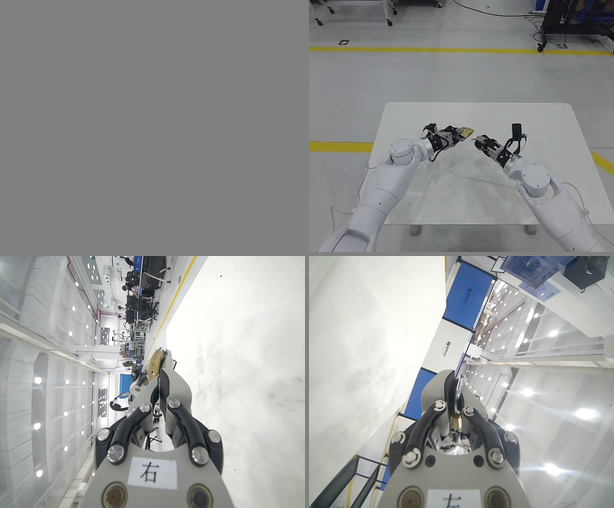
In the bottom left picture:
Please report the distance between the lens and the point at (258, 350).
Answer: It's roughly 18.3 centimeters from the lens.
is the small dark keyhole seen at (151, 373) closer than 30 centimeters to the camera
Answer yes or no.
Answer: Yes.
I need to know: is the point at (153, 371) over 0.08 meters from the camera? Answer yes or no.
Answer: Yes.
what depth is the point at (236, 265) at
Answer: 21.5 centimeters, roughly.
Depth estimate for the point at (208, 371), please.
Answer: It's 31.8 centimeters away.
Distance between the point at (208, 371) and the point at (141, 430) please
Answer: The distance is about 28.6 centimeters.
